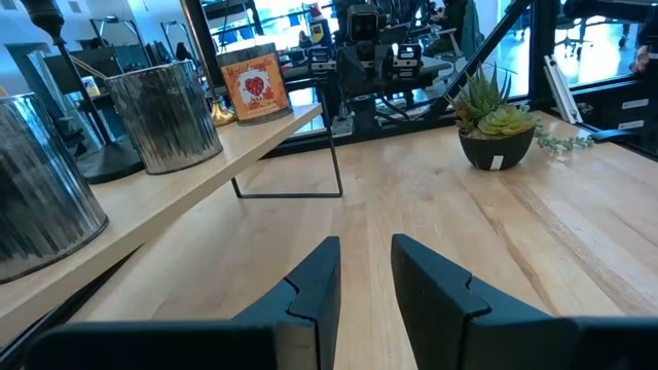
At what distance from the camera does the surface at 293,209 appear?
It's about 51.1 centimeters away.

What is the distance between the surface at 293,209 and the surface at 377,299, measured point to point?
roughly 23.9 centimeters

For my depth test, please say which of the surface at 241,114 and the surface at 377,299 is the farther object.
The surface at 241,114 is more distant.

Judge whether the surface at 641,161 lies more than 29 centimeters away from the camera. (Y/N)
Y

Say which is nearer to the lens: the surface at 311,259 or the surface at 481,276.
The surface at 311,259 is closer.

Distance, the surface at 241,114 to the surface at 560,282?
About 37.4 centimeters, straight-line.

